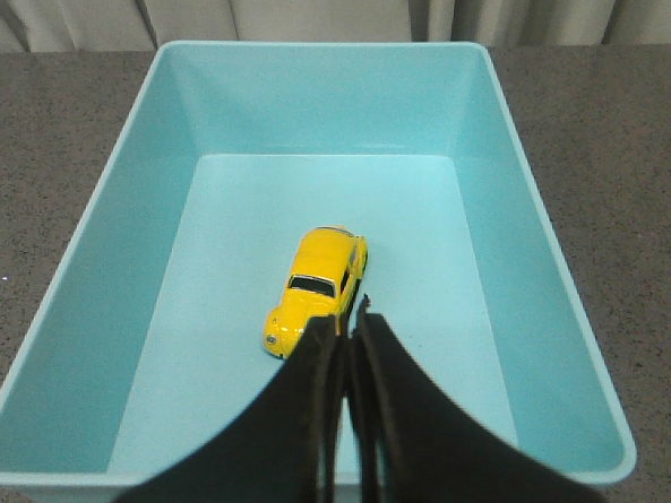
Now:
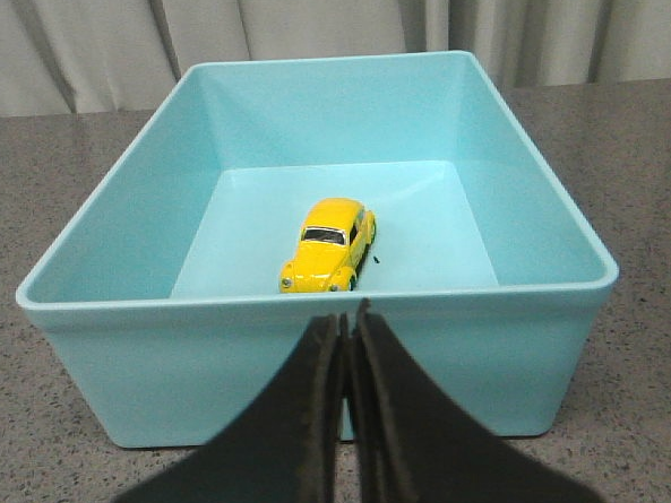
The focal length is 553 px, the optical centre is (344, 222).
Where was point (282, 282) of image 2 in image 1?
[267, 338]
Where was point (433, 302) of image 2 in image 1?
hidden
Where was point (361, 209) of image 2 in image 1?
[353, 248]
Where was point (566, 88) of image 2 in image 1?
[578, 51]
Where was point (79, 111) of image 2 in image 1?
[33, 49]
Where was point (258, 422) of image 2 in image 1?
on the gripper
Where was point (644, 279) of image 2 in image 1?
[642, 337]
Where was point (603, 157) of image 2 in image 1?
[612, 159]
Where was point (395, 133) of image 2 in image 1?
[392, 127]
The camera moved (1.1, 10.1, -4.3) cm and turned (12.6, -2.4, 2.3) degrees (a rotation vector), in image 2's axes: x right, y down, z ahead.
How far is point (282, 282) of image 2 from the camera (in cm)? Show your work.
In image 1: (267, 338)
Lens distortion: small
Corrected for the turn = (267, 338) rotated by (-12.6, 2.4, -2.3) degrees = (293, 475)
Shift in y = 475 - 282 = 193 px
Pixels from centre = 475 - 222 = 253 px
Depth = (focal length * move down - pixels from centre * move ahead) / shift = (553 * 10.1 - 253 * (-4.3)) / 193 = (5585.3 - (-1087.9)) / 193 = 6673.2 / 193 = 34.6 cm
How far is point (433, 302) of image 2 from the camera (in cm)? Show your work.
In image 1: hidden, so can't triangulate
Depth by eye: about 21.2 cm
